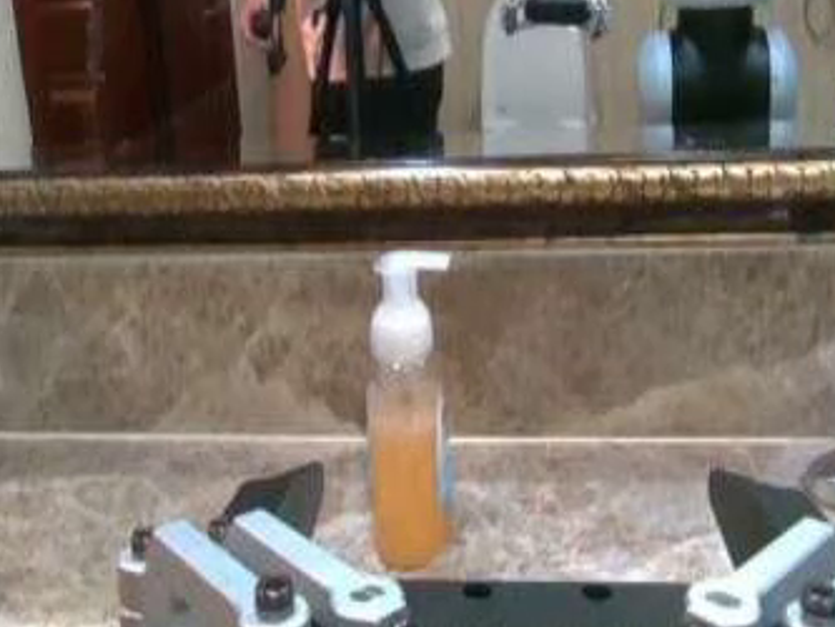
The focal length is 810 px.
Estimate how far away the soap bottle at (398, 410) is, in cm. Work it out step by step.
Real size ≈ 4.8 cm
Opposite edges: (367, 411), (442, 410)
Size in the image = √((442 - 367)² + (411 - 410)²) = 75 px
Distance = focal length × real size / size in the image = 810 × 4.8 / 75 = 51.8 cm
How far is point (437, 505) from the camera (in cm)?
52.3
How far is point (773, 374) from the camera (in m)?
0.603
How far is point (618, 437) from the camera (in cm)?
62.3
